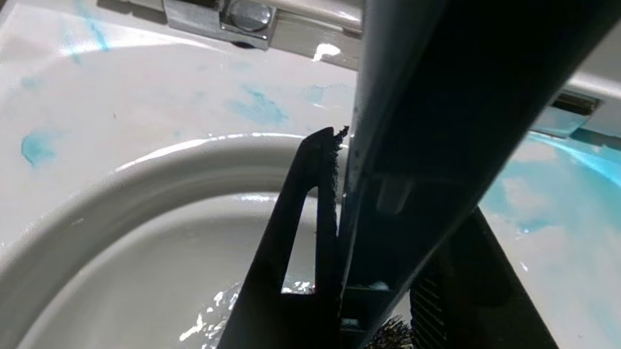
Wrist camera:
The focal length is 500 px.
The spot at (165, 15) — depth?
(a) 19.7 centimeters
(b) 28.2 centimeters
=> b
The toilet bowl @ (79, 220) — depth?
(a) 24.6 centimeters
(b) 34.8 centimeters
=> a
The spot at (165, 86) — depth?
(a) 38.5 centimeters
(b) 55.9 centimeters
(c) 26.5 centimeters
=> c
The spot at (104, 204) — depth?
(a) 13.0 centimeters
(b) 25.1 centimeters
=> b
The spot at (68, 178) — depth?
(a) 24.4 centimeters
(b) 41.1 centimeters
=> a
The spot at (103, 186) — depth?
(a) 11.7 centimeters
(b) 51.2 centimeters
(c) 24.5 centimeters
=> c
